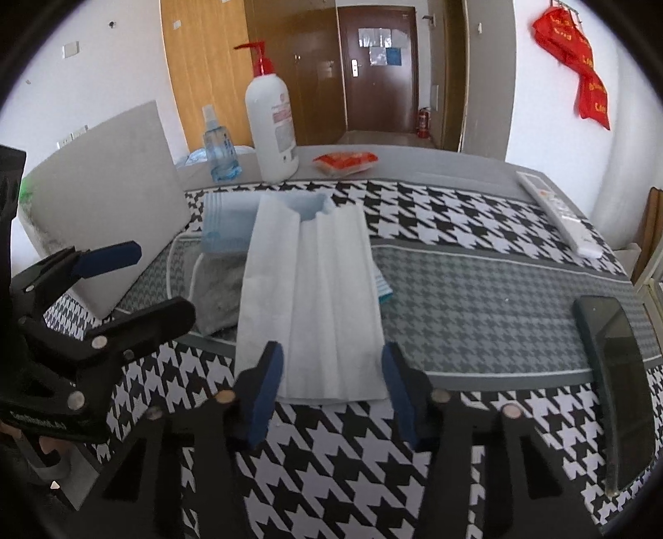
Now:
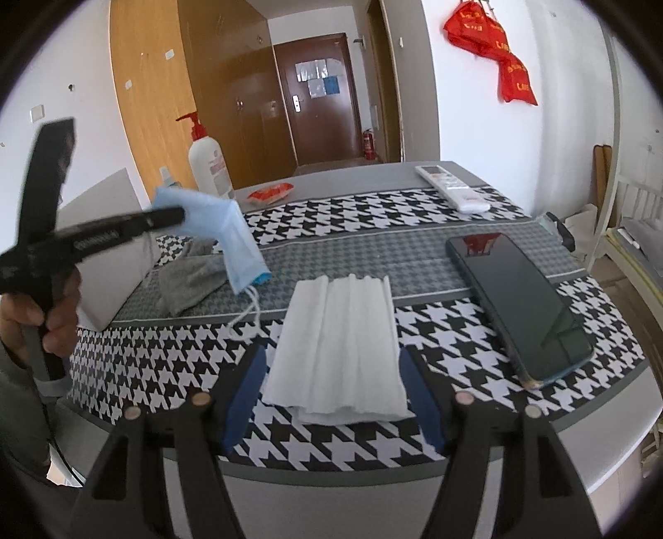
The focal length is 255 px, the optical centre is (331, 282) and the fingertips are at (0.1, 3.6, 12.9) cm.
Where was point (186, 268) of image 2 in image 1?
[227, 257]
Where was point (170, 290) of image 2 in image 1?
[200, 294]
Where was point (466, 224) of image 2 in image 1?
[581, 271]
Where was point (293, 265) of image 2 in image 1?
[397, 288]
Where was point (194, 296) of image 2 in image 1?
[235, 308]
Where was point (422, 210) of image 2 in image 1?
[536, 236]
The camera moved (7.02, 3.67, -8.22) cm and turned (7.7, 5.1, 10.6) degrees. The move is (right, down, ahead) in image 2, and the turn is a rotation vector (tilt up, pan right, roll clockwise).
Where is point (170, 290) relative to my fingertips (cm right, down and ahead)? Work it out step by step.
Same point in image 1: (200, 294)
Lens distortion: noticeable, but triangulation still works here
With the camera's turn undone = (200, 294) rotated by (-7.7, -5.1, -10.6) degrees = (175, 358)
Parallax in y = 358 - 290 = 68 px
Pixels from centre = 358 - 282 = 76 px
Depth = (focal length × move down - pixels from centre × move ahead) / parallax = (255 × 3.67 - 76 × (-8.22)) / 68 = (935.85 - (-624.72)) / 68 = 1560.57 / 68 = 22.9 cm
Right of the camera ≈ -17.0 cm
Down from the camera ≈ 0.9 cm
From the fingertips = (right, down, depth) - fingertips = (-17.0, 0.9, 22.9) - (0.1, 3.6, 12.9) = (-17.1, -2.7, 10.0) cm
If I closed now, would that point be between the fingertips? no
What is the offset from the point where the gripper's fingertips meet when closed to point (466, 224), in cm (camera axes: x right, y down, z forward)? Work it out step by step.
Same point in image 1: (581, 271)
Lens distortion: too large to triangulate
Depth ≈ 26.7 cm
Right of the camera ≈ 16.1 cm
Down from the camera ≈ -6.9 cm
From the fingertips = (right, down, depth) - fingertips = (16.1, -6.9, 26.7) - (0.1, 3.6, 12.9) = (16.0, -10.5, 13.8) cm
If I closed now, would that point be between the fingertips? no
